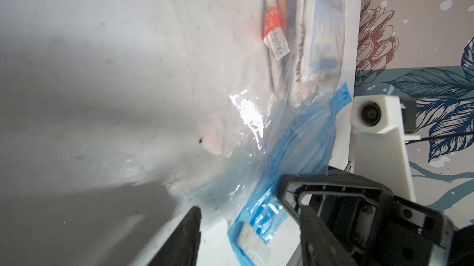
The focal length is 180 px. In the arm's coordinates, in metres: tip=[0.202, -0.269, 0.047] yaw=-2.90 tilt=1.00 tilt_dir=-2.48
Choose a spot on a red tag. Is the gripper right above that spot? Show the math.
Red tag: at (273, 22)
Going straight down, the gripper lands at: (206, 193)
Error right in the image: about 0.060 m
Error up in the image: about 0.108 m
Image right, in the arm's axes = (cos(yaw), sin(yaw)) = (cos(-2.90), sin(-2.90)) = (-0.971, -0.239)
Image up, in the arm's axes = (-sin(yaw), cos(yaw)) = (0.239, -0.971)
Move = error right * image right + error up * image up = 0.060 * (-0.971, -0.239) + 0.108 * (0.239, -0.971) = (-0.032, -0.119) m
New position = tip + move = (0.202, -0.269) + (-0.032, -0.119) = (0.170, -0.388) m
Length of the move = sqrt((-0.032)^2 + (-0.119)^2) = 0.123 m
Lined up (within 0.02 m)? 0.123 >= 0.02, so no
